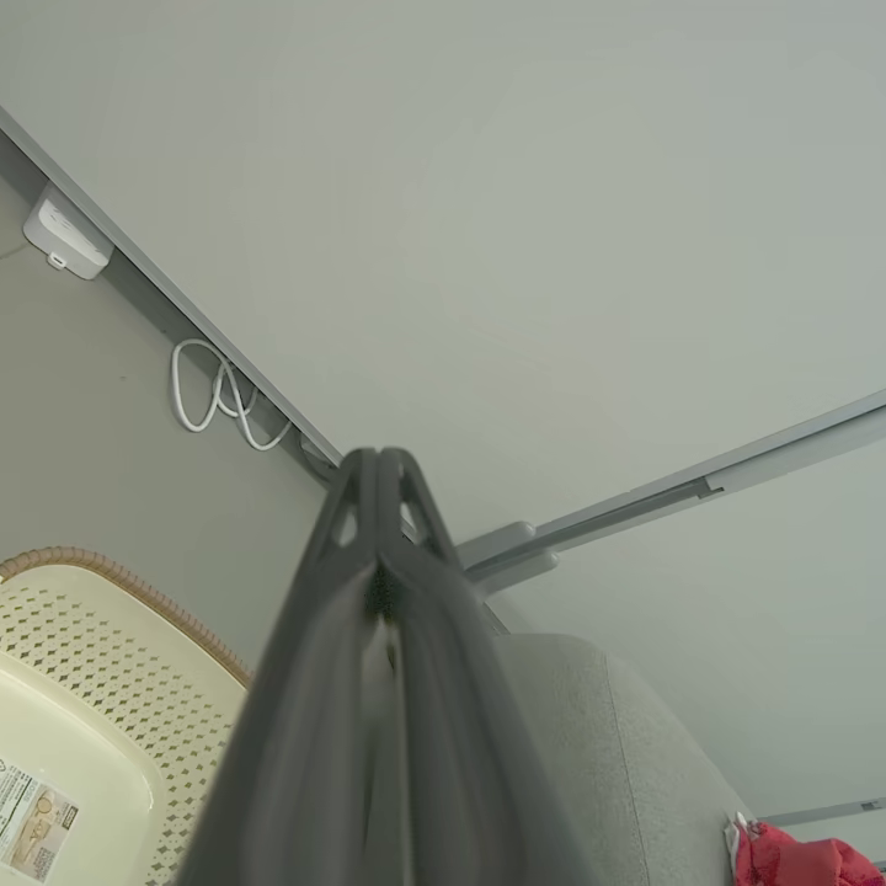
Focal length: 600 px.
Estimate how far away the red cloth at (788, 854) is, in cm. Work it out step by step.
Physical span ~ 10.1 cm
Edges: (737, 854), (859, 854)
Span in the image = 859 - 737 = 122 px
Depth = focal length * physical span / span in the image = 600 * 10.1 / 122 = 49.7 cm
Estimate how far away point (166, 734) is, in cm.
49.8
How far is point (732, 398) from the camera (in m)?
0.756
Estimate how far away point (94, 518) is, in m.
0.597
